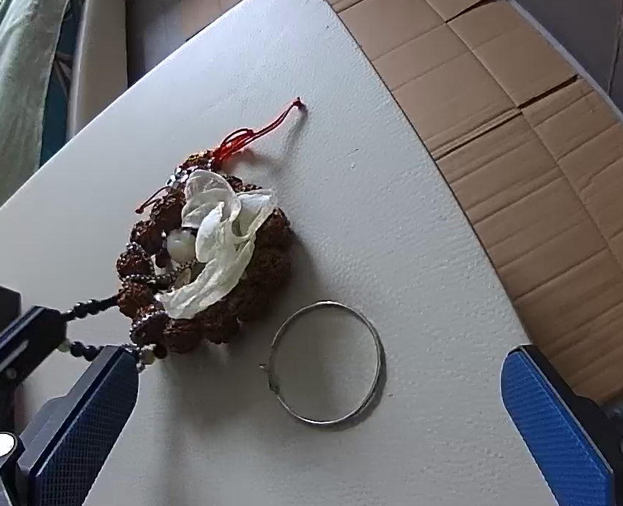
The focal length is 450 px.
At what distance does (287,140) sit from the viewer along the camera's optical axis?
221 millimetres

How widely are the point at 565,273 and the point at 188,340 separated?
0.51 m

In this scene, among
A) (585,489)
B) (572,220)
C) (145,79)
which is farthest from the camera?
(572,220)

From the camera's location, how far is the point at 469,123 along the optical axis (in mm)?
650

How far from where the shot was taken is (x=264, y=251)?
0.19 metres

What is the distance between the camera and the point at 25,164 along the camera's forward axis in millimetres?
538

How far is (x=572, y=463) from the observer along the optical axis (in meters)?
0.07

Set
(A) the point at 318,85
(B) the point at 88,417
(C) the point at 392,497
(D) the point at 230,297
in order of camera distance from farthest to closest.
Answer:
(A) the point at 318,85 → (D) the point at 230,297 → (C) the point at 392,497 → (B) the point at 88,417

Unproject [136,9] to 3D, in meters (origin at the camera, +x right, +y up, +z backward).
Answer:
(-0.615, 0.837, -1.304)

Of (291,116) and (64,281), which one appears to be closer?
(291,116)

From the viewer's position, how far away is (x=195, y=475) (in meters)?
0.19

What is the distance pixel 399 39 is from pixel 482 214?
39.4cm

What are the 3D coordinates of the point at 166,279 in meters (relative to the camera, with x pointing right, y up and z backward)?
(-0.071, -0.014, -0.212)

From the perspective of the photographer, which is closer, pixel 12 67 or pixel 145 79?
pixel 145 79

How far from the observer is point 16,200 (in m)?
0.35

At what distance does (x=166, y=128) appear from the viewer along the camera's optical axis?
10.76 inches

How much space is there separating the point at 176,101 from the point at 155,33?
112.5 centimetres

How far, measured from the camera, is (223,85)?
0.851 feet

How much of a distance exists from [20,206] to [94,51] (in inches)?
27.59

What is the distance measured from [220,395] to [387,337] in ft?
0.27

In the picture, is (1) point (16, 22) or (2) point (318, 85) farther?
(1) point (16, 22)

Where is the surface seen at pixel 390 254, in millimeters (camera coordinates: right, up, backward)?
(31, -1, -176)

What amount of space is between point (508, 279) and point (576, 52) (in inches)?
15.39
